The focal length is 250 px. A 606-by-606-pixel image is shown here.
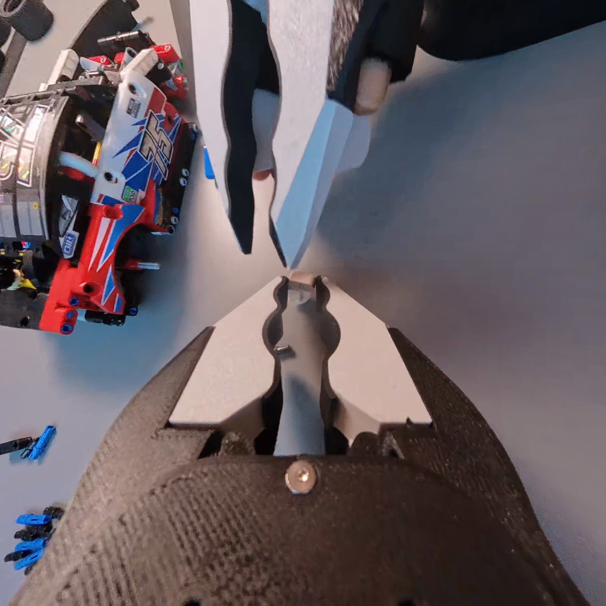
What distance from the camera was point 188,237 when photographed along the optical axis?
193 millimetres

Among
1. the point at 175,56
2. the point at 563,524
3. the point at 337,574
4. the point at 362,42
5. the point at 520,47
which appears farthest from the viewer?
the point at 175,56

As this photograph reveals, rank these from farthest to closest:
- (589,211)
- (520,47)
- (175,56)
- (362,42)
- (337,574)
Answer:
(175,56) → (520,47) → (589,211) → (362,42) → (337,574)

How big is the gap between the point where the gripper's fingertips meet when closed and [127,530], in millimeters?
125

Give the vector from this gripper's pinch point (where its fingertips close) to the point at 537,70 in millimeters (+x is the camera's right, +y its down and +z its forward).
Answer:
(142, -126, 1)

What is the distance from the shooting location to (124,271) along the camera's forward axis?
7.88 inches

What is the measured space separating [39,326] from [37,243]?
1.85 inches

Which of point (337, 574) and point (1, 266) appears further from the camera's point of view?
point (1, 266)

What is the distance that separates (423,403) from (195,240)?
0.18 meters

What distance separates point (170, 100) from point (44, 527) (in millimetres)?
338

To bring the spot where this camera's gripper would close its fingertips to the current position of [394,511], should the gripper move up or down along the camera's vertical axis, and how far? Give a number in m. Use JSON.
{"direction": "down", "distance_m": 0.052}

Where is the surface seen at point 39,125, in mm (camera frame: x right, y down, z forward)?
(-147, -99, 142)

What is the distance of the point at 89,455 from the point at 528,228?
31.4 cm

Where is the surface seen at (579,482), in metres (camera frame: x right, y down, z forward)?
(0.127, 0.082, 0.116)

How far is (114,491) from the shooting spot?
0.05m

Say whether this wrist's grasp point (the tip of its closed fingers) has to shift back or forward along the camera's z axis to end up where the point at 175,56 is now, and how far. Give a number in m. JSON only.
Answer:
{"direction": "forward", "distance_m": 0.046}

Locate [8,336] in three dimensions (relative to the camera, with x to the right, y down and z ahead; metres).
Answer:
(-0.250, 0.029, 0.216)

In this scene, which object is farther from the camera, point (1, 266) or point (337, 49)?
point (1, 266)

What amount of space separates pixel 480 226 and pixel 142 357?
23.6 cm

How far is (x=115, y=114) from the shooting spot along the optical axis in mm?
164

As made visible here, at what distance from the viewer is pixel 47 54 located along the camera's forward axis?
0.28 m

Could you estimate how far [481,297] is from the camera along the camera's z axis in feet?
0.46

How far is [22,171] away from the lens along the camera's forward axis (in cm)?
14.1

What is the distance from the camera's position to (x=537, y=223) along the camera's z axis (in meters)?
0.14

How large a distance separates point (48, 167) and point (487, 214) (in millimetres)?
244

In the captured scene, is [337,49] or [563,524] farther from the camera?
[563,524]

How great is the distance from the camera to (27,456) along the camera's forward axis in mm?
185
